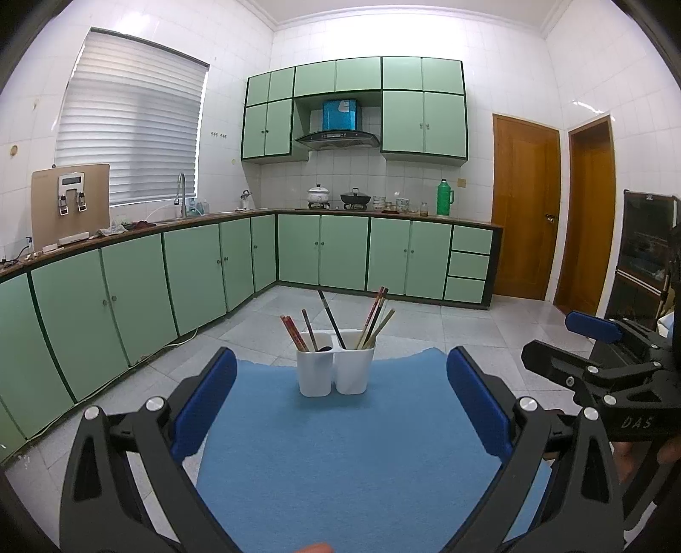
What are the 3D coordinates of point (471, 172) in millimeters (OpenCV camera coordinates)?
(1353, -1113, 2349)

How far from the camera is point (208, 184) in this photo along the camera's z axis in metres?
2.158

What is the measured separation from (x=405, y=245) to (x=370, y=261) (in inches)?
13.69

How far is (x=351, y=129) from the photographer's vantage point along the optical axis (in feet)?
7.514

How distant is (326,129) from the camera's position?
233.6 centimetres

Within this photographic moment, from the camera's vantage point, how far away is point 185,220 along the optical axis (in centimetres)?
148.6

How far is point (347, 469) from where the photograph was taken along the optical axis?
12.70 inches

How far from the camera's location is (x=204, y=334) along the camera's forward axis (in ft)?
5.261

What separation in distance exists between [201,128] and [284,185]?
4.120ft

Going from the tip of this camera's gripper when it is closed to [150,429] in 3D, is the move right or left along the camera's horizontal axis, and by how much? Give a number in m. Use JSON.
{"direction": "left", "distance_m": 0.061}

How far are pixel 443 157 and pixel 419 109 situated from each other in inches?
19.45

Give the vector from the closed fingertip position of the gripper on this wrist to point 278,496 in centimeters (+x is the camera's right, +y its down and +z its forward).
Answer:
(-8.9, 27.1, 13.5)

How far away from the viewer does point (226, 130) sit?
7.217 feet

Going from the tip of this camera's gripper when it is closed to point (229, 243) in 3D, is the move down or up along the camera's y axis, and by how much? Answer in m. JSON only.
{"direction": "up", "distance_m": 0.297}

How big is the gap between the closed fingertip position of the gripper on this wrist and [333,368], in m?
0.381

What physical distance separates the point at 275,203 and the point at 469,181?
2.245 metres

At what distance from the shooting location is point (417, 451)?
0.350 meters

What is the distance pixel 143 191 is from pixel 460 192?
2.916 metres

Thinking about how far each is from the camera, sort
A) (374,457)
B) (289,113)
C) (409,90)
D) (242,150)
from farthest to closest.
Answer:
1. (242,150)
2. (289,113)
3. (409,90)
4. (374,457)

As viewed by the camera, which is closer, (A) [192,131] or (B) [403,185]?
(A) [192,131]

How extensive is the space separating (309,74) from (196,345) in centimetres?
266.2

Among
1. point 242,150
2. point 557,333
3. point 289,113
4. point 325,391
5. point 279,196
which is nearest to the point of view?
point 325,391

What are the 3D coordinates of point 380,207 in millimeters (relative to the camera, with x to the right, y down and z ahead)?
(346, -649, 2313)

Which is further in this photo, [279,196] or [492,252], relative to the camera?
[279,196]

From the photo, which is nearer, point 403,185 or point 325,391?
point 325,391

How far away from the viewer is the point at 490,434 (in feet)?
0.237

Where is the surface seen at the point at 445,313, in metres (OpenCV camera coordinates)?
(0.883, 0.294, 2.113)
